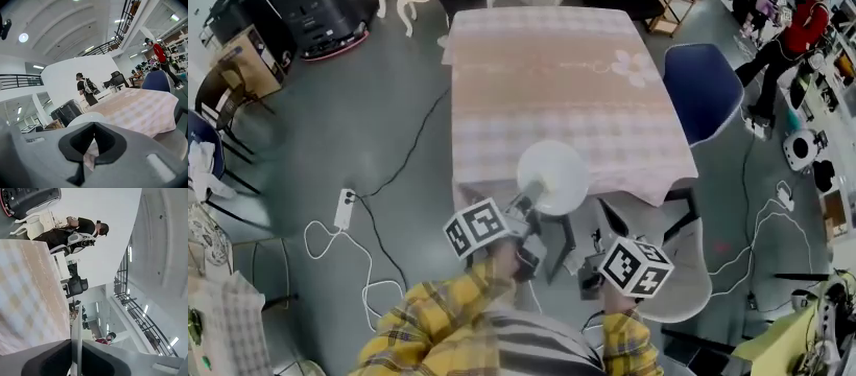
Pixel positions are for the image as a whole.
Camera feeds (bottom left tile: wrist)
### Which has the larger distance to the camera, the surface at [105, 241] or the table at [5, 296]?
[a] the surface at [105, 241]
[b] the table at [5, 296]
[a]

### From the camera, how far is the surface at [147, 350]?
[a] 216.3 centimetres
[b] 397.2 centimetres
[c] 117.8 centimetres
[a]

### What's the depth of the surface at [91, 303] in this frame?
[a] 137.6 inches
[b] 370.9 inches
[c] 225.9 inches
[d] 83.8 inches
[c]

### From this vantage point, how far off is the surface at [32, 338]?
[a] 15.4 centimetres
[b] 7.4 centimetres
[a]

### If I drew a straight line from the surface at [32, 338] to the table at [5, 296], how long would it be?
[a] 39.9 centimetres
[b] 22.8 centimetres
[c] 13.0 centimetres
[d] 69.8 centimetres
[c]

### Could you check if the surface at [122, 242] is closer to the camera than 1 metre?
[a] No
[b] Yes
[a]

